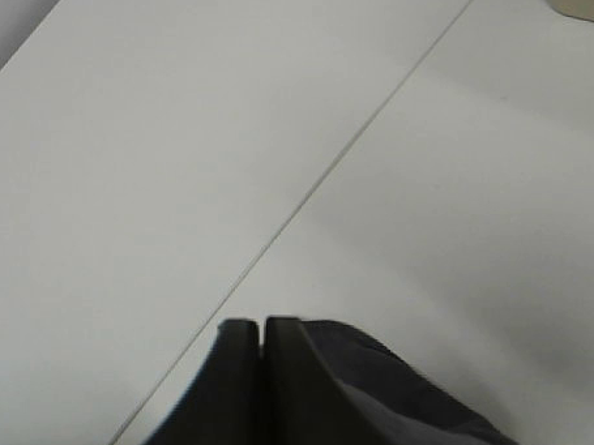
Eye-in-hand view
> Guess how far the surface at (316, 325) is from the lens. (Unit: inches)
I'd say 19.5 inches.
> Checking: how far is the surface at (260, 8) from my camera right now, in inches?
Estimated at 27.0 inches.
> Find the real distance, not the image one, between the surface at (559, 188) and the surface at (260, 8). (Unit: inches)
14.9 inches
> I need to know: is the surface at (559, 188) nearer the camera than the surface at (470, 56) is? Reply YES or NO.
YES
